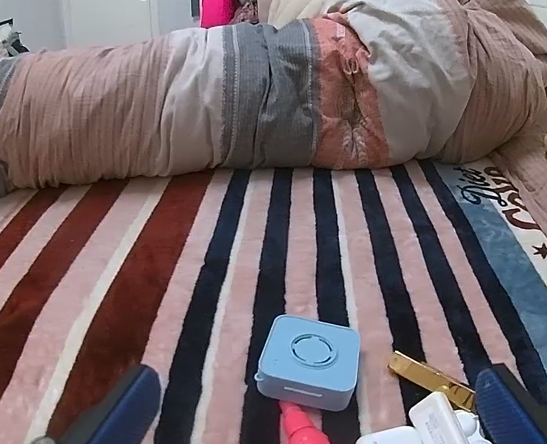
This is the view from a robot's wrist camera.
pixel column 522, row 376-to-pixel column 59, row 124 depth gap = 24 cm
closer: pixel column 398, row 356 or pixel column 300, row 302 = pixel column 398, row 356
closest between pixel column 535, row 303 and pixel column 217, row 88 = pixel column 535, row 303
